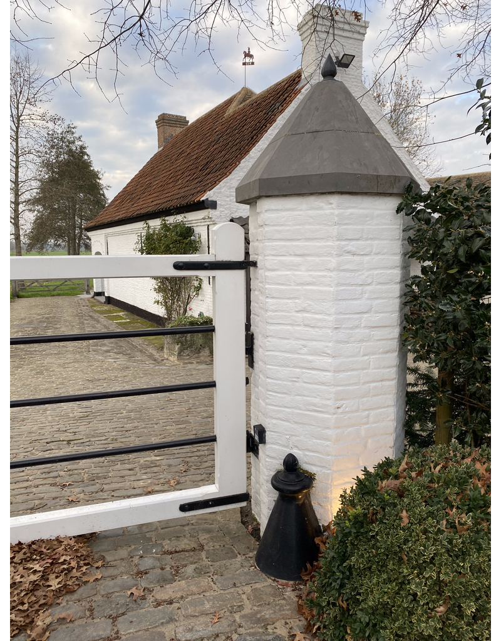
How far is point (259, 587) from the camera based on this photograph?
95.9 inches

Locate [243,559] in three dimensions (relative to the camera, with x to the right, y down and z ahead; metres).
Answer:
(-0.04, 1.38, 2.69)

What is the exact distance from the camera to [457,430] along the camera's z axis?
2436 millimetres

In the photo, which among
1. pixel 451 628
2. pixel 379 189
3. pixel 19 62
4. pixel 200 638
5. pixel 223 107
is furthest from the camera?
pixel 223 107

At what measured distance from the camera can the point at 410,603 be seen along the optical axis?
173cm

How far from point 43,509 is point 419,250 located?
10.4 ft

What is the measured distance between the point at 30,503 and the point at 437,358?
3.14m

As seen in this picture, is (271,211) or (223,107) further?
(223,107)

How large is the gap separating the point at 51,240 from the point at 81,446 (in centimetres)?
2934

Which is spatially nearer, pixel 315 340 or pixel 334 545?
pixel 334 545

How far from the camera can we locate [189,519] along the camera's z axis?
3.14 meters

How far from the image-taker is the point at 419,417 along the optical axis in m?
3.12

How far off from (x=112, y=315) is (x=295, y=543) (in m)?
14.8

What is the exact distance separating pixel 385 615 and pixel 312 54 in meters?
9.84

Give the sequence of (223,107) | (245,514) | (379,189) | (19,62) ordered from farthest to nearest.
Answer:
(223,107) → (19,62) → (245,514) → (379,189)

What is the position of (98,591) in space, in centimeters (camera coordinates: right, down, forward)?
(-78, 139, 239)

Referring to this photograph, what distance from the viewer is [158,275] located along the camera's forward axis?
8.73 feet

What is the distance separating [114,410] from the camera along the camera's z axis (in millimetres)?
6102

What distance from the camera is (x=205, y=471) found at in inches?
163

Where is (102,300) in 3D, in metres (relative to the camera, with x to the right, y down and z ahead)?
(-7.03, -0.97, 22.12)

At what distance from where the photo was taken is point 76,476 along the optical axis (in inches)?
160

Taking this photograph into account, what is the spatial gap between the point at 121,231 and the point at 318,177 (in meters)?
15.4

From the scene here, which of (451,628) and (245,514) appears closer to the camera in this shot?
(451,628)
